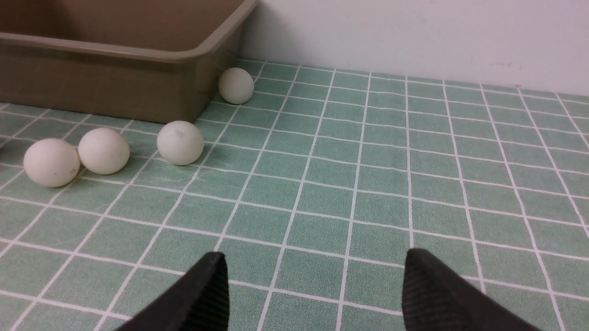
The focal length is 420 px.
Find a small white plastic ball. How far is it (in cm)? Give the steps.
Position in the image: (181, 139)
Edge pixels: (160, 129), (199, 155)
Size in pixels = sqrt((199 - 160)**2 + (155 - 129)**2) = 47 px
True size ~ 3.9 cm
Distance = focal length * true size / size in pixels = 420 * 3.9 / 47 = 34.9 cm
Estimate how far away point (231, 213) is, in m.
0.33
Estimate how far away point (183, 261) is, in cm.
28.8
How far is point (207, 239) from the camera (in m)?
0.30
